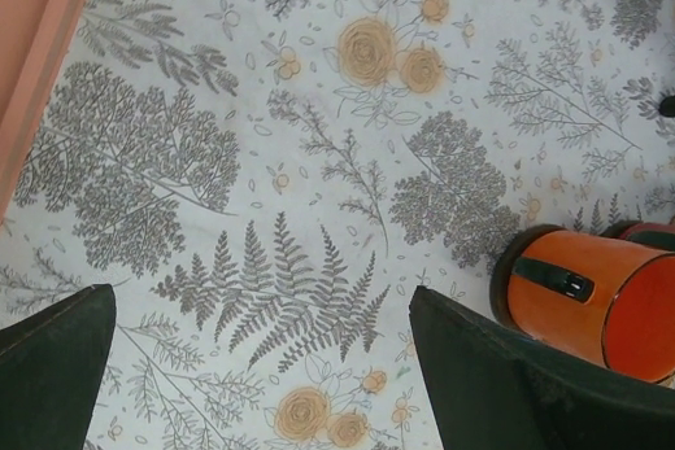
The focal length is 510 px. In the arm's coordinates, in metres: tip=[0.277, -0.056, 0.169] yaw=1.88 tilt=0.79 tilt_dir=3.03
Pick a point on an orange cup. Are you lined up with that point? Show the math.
Orange cup: at (605, 298)
Where the gripper would land, going straight down: (166, 226)
Offset right in the picture ≈ 0.235 m
Offset up in the picture ≈ -0.041 m
Picture right, in the arm's axes = (cos(yaw), sin(yaw)) = (cos(1.88), sin(1.88)) = (-0.304, 0.953)
Picture up, in the arm's axes = (-sin(yaw), cos(yaw)) = (-0.953, -0.304)
Move = offset right × picture right + offset up × picture up = 0.235 × (-0.304, 0.953) + (-0.041) × (-0.953, -0.304) = (-0.032, 0.236) m
Goal = tip + move = (0.277, -0.056) + (-0.032, 0.236) = (0.245, 0.180) m
Length of the move = √((-0.032)² + 0.236²) = 0.238 m
Lined up (within 0.02 m)? 0.238 ≥ 0.02, so no
